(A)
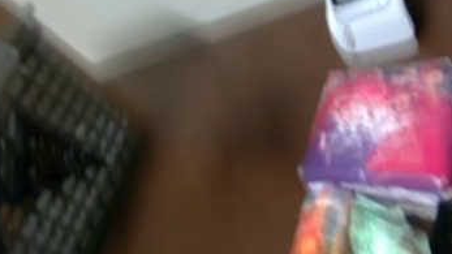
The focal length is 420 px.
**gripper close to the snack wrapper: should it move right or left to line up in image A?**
Right

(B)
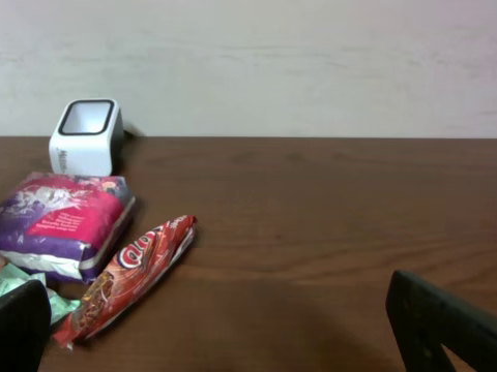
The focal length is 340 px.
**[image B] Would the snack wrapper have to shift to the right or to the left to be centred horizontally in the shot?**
Right

